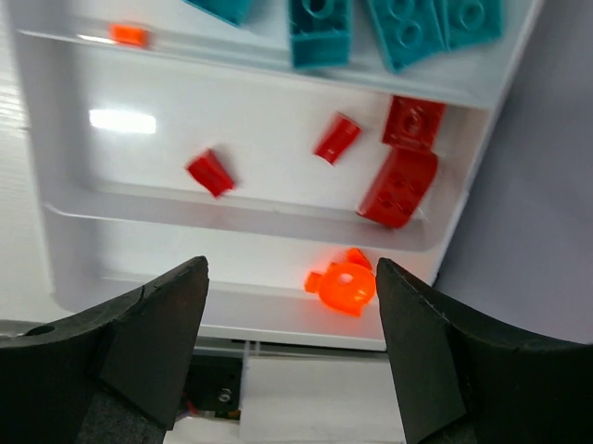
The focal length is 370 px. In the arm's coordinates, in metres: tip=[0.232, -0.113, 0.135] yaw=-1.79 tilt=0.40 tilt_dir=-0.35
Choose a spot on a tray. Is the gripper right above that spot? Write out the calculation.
Tray: at (242, 103)
Spot straight below the gripper: (288, 167)
Error right in the picture: about -0.028 m
Error up in the picture: about 0.045 m
Picture right, in the arm's axes = (cos(yaw), sin(yaw)) = (cos(-1.79), sin(-1.79)) = (-0.217, -0.976)
Picture up, in the arm's axes = (-sin(yaw), cos(yaw)) = (0.976, -0.217)
Move = error right * picture right + error up * picture up = -0.028 * (-0.217, -0.976) + 0.045 * (0.976, -0.217) = (0.050, 0.018) m
Goal = tip + move = (0.232, -0.113) + (0.050, 0.018) = (0.282, -0.095) m
Distance to move = sqrt(0.050^2 + 0.018^2) = 0.053 m
Lined up (within 0.02 m)? 0.053 >= 0.02, so no
